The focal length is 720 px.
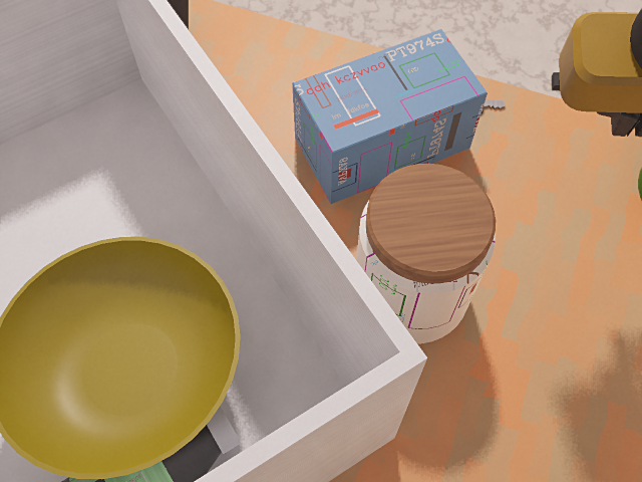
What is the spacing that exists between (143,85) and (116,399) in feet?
0.946

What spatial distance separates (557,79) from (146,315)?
11.82 inches

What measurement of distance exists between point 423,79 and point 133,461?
1.095 feet

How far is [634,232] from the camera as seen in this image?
56.6 cm

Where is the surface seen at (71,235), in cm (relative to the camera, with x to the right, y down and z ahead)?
(-19.3, -0.4, 56.1)

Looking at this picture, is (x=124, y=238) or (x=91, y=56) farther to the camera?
(x=91, y=56)

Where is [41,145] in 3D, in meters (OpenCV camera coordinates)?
(-0.231, -0.079, 0.600)

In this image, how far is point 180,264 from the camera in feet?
1.580

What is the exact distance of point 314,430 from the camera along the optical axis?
0.327 meters

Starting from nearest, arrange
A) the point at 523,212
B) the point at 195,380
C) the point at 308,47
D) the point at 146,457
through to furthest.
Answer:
the point at 146,457 < the point at 195,380 < the point at 523,212 < the point at 308,47

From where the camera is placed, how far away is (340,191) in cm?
56.6

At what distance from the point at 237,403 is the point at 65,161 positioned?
25.0 centimetres

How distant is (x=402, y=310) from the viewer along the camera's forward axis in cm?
46.8

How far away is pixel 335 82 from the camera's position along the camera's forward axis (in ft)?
1.779

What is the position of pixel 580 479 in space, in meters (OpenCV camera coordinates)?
(0.172, 0.158, 0.480)

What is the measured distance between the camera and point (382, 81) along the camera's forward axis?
543 millimetres

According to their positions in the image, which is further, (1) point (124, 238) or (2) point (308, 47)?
(2) point (308, 47)

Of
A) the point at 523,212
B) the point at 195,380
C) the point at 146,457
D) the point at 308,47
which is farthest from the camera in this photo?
the point at 308,47

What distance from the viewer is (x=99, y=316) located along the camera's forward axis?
49.2 centimetres

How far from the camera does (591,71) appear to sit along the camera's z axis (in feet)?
1.207

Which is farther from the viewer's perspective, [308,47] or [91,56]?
[308,47]

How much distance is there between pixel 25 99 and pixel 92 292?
0.621 ft

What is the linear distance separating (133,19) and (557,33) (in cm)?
127.4
